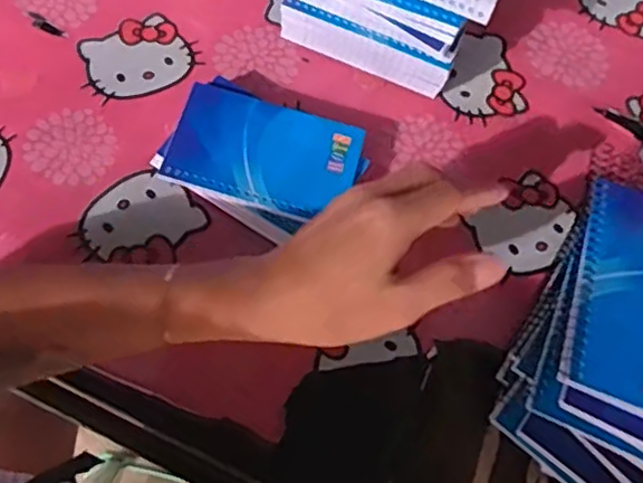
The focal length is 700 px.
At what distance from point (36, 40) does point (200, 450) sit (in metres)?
0.333

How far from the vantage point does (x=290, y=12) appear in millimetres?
512

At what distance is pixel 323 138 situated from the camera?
1.641ft

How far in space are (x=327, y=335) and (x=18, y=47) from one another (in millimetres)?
350

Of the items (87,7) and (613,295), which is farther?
(87,7)

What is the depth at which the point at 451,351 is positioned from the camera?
492mm

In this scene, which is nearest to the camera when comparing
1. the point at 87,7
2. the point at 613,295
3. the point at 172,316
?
the point at 172,316

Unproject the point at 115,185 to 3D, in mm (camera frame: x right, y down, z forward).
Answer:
(-152, -42, 493)

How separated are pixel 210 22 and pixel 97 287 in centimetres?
28.3

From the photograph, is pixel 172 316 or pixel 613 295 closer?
pixel 172 316

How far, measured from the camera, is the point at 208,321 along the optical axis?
13.93 inches

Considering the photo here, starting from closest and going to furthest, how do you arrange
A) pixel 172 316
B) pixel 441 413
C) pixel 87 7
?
pixel 172 316 → pixel 441 413 → pixel 87 7

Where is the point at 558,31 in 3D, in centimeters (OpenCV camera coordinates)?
(19.7, -18.1, 60.5)

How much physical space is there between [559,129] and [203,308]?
34.9cm

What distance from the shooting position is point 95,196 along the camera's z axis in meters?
0.488

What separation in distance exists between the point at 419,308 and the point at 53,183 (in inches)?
11.05

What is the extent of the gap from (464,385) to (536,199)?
0.505ft

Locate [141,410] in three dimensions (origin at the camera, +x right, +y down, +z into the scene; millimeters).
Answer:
(-119, 107, 454)

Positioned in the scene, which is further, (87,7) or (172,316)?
(87,7)

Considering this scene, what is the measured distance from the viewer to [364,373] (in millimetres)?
485

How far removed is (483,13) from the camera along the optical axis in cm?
43.6

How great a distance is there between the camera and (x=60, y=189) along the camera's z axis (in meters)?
0.483

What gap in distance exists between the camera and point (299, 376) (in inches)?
18.46
